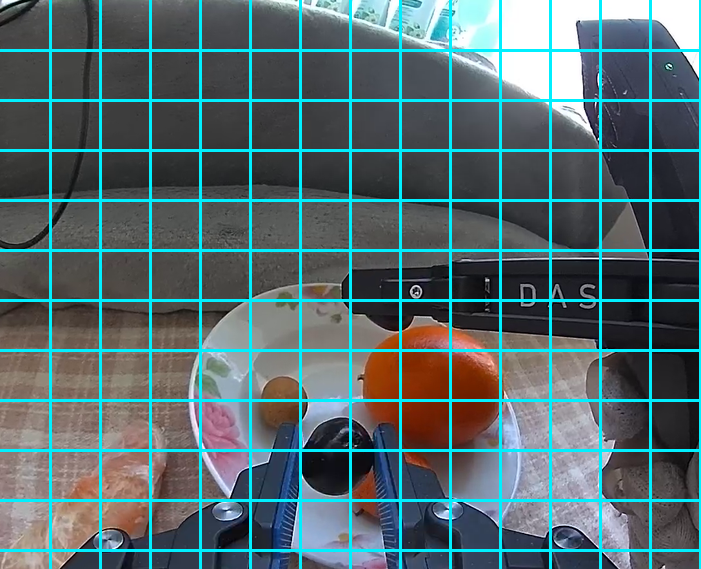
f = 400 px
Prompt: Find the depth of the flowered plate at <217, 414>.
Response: 16.5 cm.

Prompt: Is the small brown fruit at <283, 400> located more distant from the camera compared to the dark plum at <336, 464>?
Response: Yes.

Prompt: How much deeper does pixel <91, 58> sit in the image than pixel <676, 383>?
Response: 7.8 cm.

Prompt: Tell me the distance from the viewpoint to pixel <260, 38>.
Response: 19.8 cm.

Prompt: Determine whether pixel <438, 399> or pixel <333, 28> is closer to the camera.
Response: Pixel <438, 399>.

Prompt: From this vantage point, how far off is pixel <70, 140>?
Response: 18.8 cm.

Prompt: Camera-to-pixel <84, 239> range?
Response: 18.5 cm.

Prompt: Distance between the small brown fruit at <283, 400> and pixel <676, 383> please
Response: 16.8 cm.

